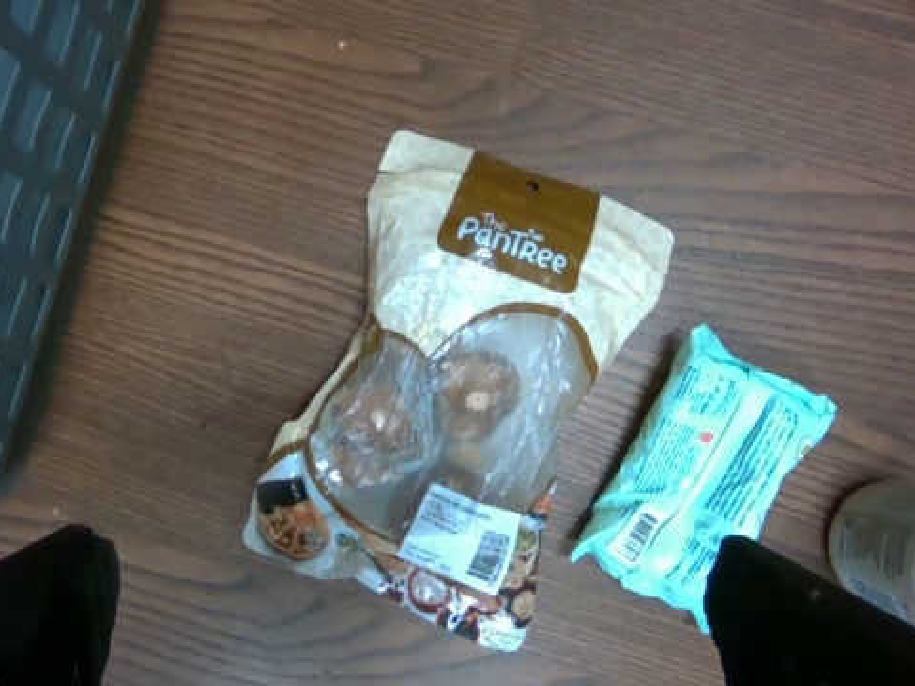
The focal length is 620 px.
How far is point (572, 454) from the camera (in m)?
0.316
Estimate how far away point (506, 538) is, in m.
0.282
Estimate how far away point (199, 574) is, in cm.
31.5
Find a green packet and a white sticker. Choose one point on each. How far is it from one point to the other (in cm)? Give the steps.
Green packet: pixel (736, 422), depth ≈ 28.8 cm
White sticker: pixel (462, 532), depth ≈ 27.8 cm
Offset in the image plane ≈ 13.8 cm
Depth offset = 28.8 - 27.8 = 1.0 cm
Distance = √(offset in the image plane² + depth offset²) = √(13.8² + 1.0²) = 13.8 cm
